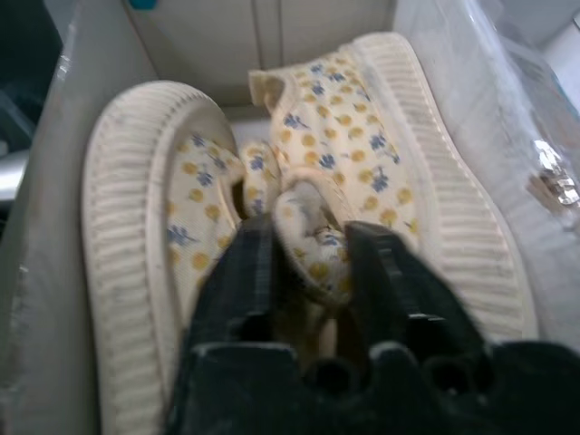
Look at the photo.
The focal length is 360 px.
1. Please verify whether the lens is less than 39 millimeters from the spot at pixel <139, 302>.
No
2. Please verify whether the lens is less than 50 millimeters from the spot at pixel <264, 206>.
No
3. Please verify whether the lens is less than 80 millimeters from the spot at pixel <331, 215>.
No
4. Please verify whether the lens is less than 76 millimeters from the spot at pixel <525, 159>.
No
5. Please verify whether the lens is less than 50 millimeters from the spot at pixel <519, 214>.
No
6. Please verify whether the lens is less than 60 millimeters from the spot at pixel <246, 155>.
No
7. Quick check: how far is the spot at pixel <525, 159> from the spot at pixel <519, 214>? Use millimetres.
approx 15 millimeters
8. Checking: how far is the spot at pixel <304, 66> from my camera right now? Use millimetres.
That's 152 millimeters.
